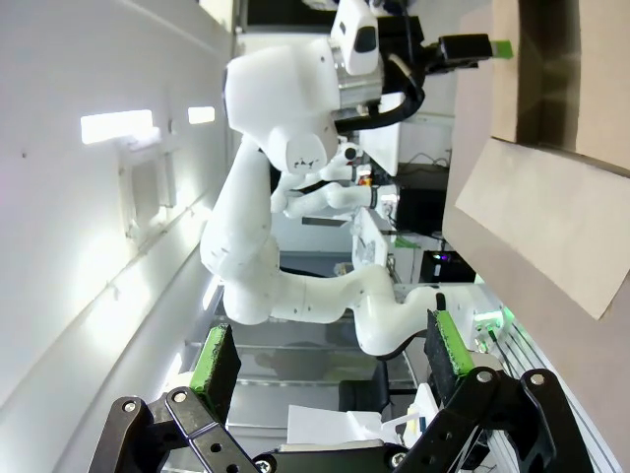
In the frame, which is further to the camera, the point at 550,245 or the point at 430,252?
the point at 430,252

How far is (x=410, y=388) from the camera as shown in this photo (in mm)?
2899

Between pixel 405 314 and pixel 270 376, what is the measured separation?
3075 mm

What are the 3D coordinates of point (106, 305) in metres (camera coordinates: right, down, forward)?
(-1.456, 0.433, 2.179)

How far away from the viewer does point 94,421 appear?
1.888 meters

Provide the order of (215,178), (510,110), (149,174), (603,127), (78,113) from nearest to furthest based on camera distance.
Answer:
(603,127), (510,110), (78,113), (149,174), (215,178)

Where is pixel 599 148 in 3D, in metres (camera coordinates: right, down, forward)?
(0.275, -0.092, 0.260)

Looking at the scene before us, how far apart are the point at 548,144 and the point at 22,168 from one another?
2109mm

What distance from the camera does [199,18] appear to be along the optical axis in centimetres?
331.5

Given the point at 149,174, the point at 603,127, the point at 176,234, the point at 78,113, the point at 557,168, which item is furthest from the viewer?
the point at 176,234

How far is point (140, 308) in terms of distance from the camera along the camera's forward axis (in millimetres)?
2601

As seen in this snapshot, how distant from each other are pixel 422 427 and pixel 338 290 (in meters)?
0.582

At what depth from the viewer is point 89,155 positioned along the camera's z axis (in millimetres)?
1949

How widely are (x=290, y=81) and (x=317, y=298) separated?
1.800ft

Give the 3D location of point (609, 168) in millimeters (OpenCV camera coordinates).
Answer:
(287, -73, 259)

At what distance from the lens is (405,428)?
111.3 cm

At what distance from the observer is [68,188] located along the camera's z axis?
177.1cm

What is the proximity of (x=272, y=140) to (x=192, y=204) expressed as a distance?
11.179 ft

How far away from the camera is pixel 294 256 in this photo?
5272 mm

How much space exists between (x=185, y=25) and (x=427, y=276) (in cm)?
330.6

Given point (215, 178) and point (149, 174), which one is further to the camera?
point (215, 178)

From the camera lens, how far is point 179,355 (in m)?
3.230

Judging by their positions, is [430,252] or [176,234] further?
[176,234]
